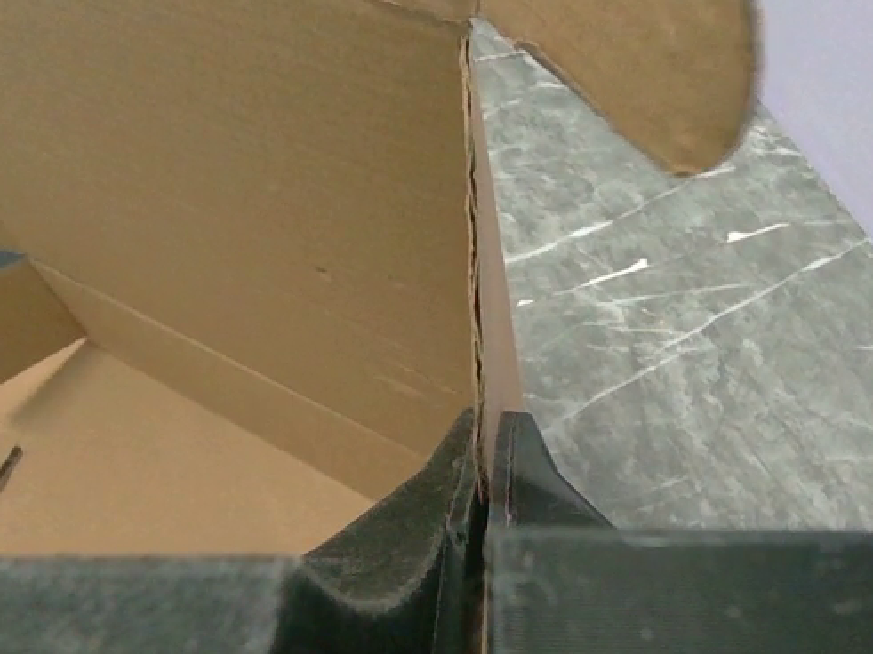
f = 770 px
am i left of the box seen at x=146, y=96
no
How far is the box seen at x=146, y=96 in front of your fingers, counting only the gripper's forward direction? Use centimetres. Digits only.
6
